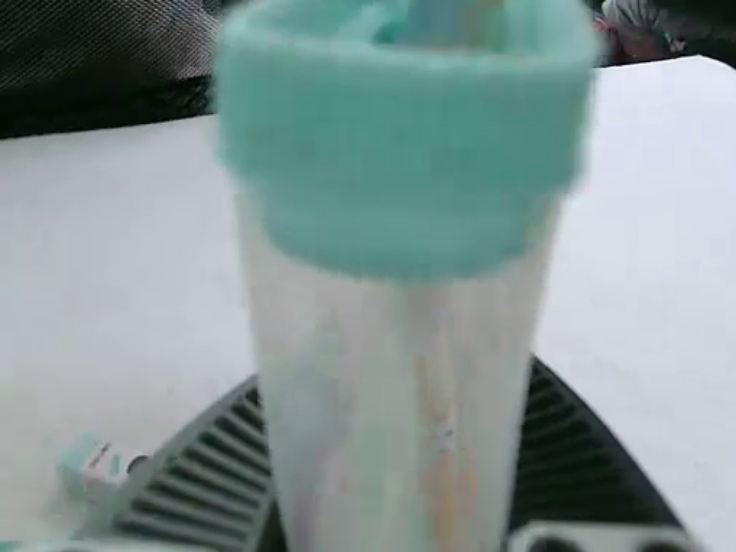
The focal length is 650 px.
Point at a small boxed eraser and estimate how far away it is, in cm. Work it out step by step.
Pixel: (93, 466)
Opposite edges: (70, 491), (116, 445)
Apparent size = sqrt((116 - 70)^2 + (491 - 445)^2) = 65 px
Actual size: about 2.3 cm
Depth = focal length * actual size / apparent size = 650 * 2.3 / 65 = 23.0 cm
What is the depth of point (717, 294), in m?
0.375
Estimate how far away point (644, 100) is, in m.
0.597
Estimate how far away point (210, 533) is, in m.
0.120
